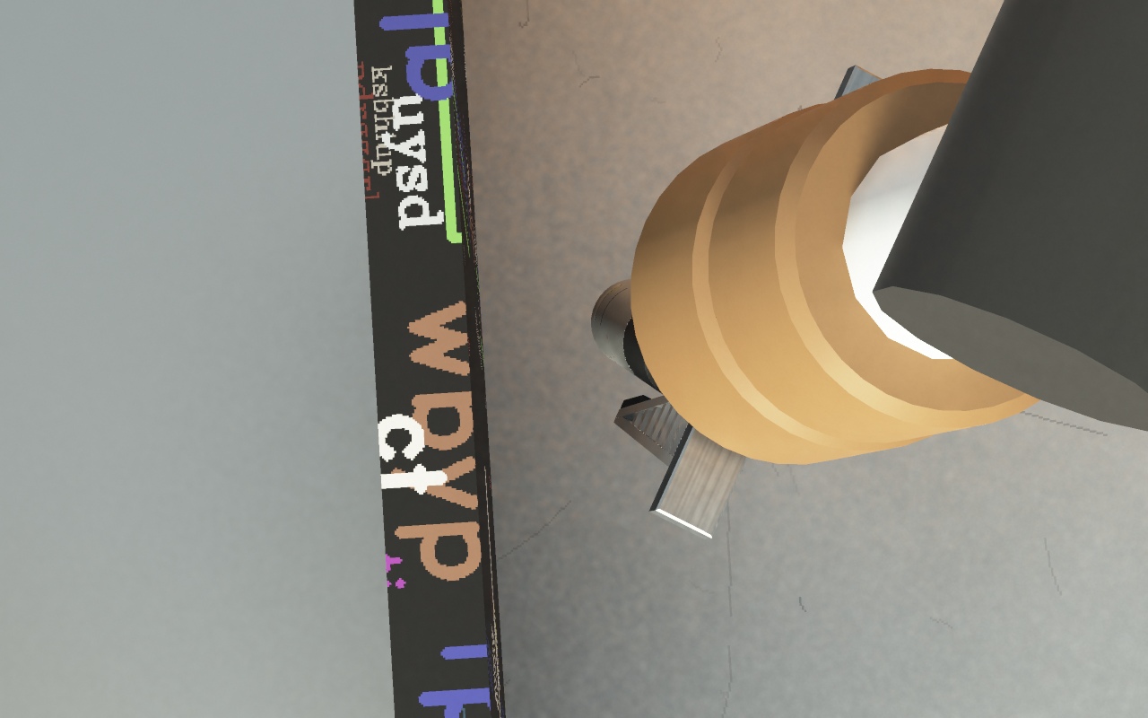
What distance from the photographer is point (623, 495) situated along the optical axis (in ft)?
3.79

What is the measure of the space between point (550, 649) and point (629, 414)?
19.7 cm

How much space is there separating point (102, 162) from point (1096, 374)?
1401 mm

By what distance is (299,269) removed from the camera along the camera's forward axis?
2067 millimetres

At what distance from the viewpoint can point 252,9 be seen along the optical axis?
2.09 meters

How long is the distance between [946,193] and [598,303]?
0.990 feet

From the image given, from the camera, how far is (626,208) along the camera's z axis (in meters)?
1.17

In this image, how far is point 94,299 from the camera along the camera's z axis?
81.30 inches

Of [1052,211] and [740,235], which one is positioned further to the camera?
[740,235]

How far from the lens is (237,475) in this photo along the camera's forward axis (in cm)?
205.1

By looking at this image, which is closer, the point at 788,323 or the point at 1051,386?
the point at 1051,386

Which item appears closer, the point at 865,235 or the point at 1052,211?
the point at 1052,211

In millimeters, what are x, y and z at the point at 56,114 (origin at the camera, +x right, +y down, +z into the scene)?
(-254, -120, 2080)

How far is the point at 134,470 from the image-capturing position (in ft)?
6.73

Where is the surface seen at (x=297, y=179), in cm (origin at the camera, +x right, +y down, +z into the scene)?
(-13.5, -8.8, 207.5)

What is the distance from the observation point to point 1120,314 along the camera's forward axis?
0.71 m

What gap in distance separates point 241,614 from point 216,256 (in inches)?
6.92

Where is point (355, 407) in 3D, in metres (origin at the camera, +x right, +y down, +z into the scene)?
(-0.106, 0.023, 2.057)

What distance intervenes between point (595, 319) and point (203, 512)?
105.3 cm

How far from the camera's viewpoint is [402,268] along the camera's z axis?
0.90 m

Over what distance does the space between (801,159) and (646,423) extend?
0.533 feet
